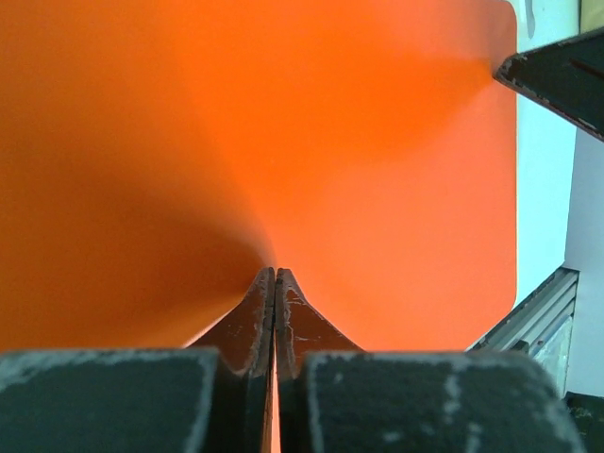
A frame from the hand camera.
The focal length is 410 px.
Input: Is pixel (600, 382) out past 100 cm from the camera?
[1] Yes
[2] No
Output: [2] No
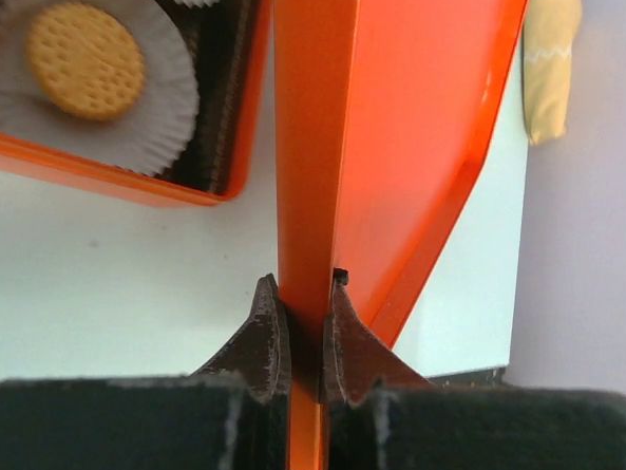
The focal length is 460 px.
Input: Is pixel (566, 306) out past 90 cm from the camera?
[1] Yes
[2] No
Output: [2] No
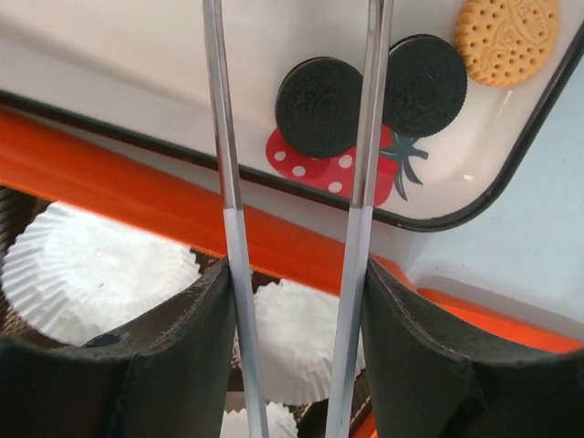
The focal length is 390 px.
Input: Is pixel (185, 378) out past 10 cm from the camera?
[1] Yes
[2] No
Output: [2] No
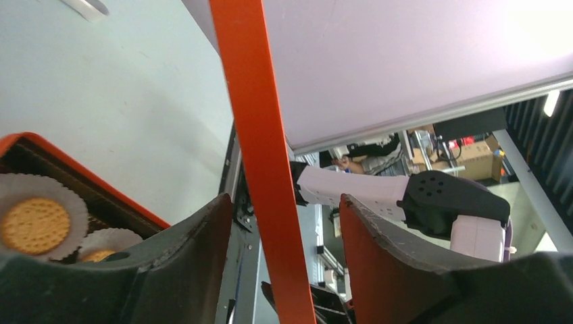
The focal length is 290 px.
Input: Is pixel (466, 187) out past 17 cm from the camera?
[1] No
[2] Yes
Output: [2] Yes
